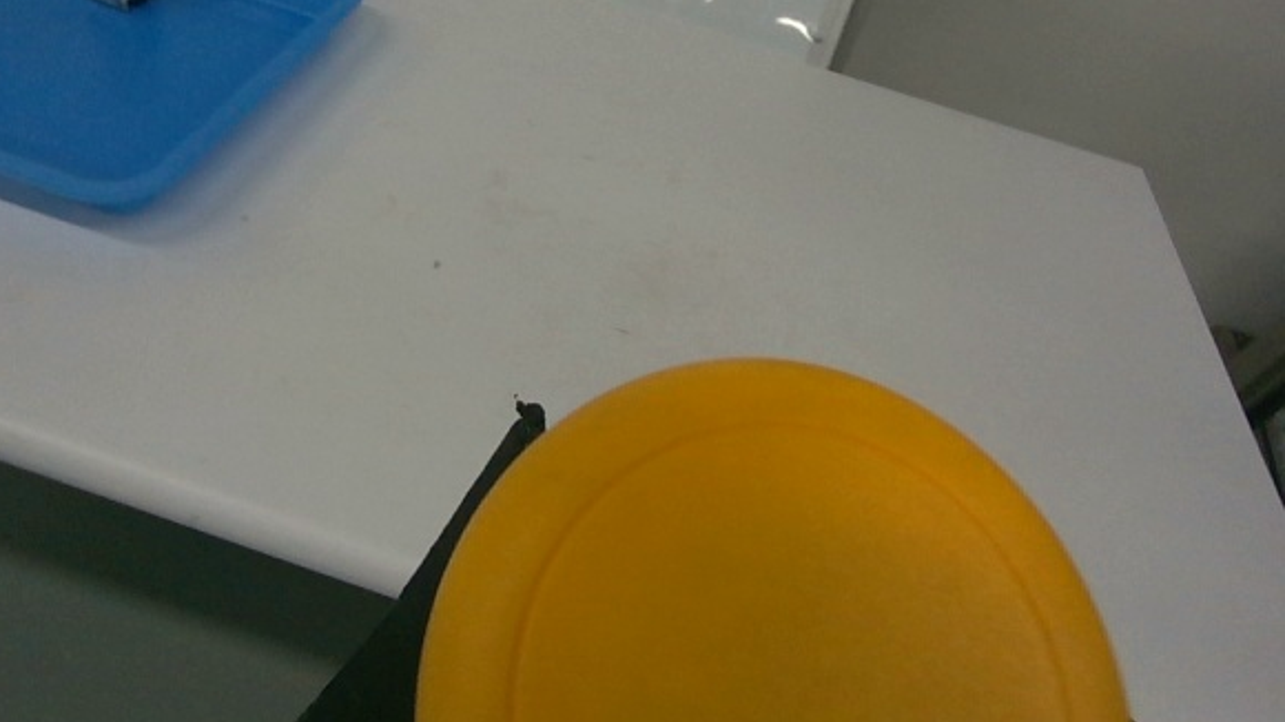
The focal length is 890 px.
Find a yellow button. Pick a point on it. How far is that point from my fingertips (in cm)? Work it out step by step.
Where the fingertips would meet: at (664, 452), depth ≈ 10.1 cm
Yellow button: at (776, 574), depth ≈ 6.6 cm
Forward = object depth - fingertip depth = 6.6 - 10.1 = -3.5 cm
Right of the fingertips ≈ 0.5 cm
Down from the fingertips ≈ 0.1 cm
Total distance = √(forward² + right² + down²) = √((-3.5)² + 0.5² + 0.1²) = 3.5 cm
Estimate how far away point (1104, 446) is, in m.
0.469
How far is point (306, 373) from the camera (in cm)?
39.5
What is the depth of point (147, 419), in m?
0.363
